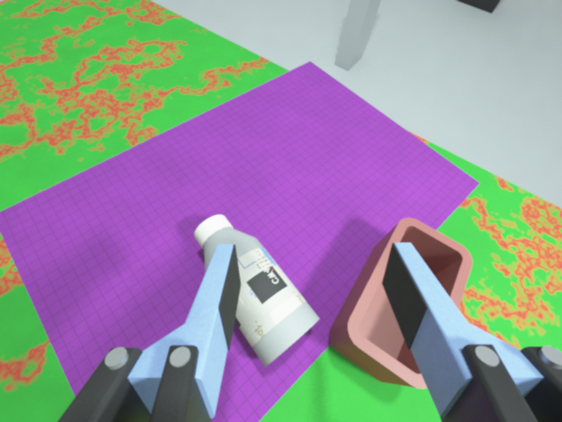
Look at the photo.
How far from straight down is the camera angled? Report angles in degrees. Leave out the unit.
30
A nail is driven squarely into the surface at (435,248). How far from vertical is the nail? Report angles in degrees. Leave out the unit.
90
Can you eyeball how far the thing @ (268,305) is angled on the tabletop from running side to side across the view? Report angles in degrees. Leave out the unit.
52
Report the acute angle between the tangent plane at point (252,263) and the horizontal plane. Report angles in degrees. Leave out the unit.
15
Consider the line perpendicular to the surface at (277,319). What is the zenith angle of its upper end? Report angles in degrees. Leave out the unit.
6
